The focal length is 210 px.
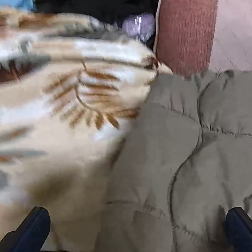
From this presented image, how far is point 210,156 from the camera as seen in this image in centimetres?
13.4

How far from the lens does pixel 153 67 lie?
1.172ft

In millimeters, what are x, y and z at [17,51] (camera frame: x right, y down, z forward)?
(-206, -146, 349)

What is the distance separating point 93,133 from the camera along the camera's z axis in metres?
0.26

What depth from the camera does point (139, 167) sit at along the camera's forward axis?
0.14 meters

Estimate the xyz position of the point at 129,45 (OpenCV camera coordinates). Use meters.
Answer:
(0.004, -0.148, 0.372)

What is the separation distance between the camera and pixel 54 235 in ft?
0.55

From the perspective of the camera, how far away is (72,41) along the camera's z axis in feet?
1.16

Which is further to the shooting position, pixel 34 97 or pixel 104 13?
pixel 104 13

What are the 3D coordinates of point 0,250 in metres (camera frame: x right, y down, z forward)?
(-0.052, 0.048, 0.064)

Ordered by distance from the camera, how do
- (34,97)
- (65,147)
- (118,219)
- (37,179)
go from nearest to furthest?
(118,219) < (37,179) < (65,147) < (34,97)

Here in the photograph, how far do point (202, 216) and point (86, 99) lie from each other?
0.23m

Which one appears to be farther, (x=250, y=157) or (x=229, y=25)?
(x=229, y=25)

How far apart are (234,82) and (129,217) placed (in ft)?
0.51

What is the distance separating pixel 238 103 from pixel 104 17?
348 mm

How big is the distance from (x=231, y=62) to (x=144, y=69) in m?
0.16

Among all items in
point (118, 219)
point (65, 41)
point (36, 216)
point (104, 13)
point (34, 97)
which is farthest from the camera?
point (104, 13)

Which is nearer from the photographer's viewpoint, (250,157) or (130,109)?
(250,157)

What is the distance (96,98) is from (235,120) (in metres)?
0.20

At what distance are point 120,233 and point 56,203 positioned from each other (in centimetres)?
10.6

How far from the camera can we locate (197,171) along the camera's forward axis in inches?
5.01

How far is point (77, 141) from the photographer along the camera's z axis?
0.811 feet

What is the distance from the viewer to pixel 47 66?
327 millimetres
